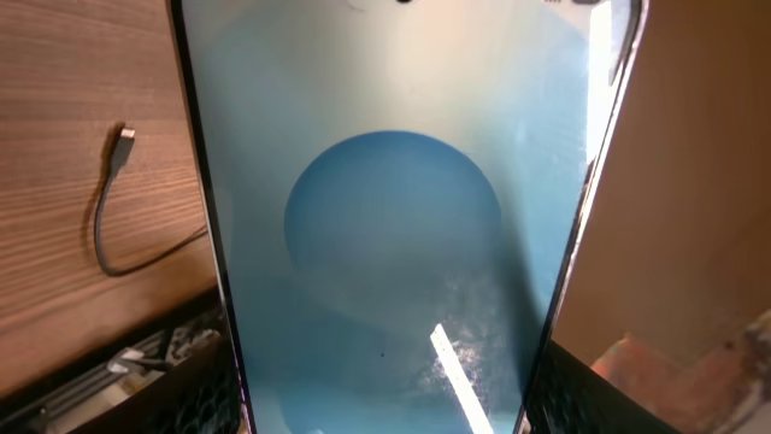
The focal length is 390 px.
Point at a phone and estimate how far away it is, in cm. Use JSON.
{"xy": [402, 118], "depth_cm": 6.6}
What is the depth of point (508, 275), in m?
0.078
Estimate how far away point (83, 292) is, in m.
0.337
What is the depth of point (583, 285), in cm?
86.0
